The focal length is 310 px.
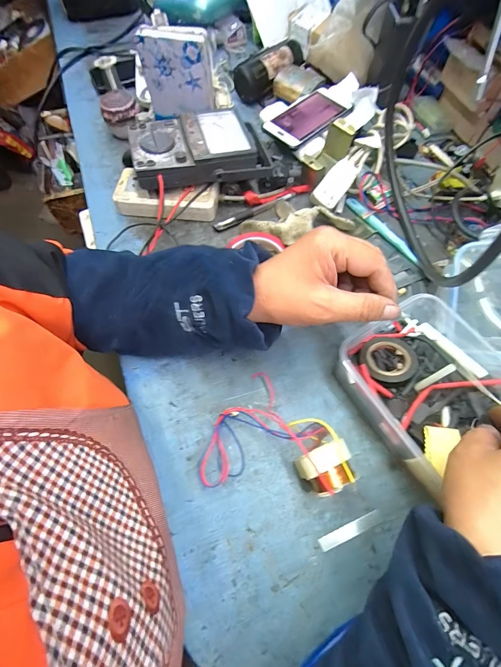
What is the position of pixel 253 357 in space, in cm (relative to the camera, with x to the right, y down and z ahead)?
(0.3, 2.9, 37.2)

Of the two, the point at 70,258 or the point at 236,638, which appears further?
the point at 70,258

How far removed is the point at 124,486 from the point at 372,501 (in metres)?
0.237

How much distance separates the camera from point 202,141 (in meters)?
0.415

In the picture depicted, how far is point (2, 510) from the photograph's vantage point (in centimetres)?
14.2

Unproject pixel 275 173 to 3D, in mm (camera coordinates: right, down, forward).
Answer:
(38, -238, 456)

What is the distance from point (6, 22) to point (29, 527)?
5.357ft

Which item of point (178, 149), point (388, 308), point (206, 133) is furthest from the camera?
point (206, 133)

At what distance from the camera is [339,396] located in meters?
0.350

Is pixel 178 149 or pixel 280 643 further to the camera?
pixel 178 149

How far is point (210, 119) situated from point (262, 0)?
0.368 meters

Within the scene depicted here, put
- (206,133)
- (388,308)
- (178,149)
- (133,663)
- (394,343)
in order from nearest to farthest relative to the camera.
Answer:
(133,663), (388,308), (394,343), (178,149), (206,133)

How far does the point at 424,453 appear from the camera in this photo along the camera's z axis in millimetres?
279

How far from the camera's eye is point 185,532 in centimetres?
29.5

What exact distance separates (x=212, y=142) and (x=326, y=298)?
14.87 inches

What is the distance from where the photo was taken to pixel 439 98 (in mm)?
544

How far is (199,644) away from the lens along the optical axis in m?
0.260

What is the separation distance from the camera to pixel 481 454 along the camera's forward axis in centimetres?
21.6

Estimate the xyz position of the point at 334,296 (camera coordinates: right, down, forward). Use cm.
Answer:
(6.7, -3.0, 24.5)

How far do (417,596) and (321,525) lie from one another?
12.1 centimetres

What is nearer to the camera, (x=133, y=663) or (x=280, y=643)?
(x=133, y=663)

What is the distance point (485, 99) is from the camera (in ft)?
1.494
